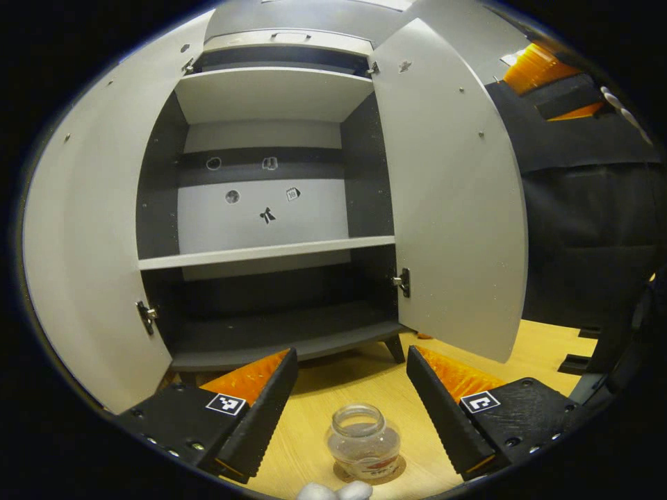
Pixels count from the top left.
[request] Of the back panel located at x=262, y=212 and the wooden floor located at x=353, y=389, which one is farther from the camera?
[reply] The back panel
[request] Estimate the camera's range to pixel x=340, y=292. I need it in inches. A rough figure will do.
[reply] 25 inches
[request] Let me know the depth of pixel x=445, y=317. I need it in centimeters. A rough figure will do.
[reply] 29 centimeters
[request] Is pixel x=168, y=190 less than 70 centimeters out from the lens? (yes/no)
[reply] Yes
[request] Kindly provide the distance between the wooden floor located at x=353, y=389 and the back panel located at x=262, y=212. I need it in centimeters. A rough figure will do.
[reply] 53 centimeters
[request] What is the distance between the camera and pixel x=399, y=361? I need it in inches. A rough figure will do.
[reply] 17 inches
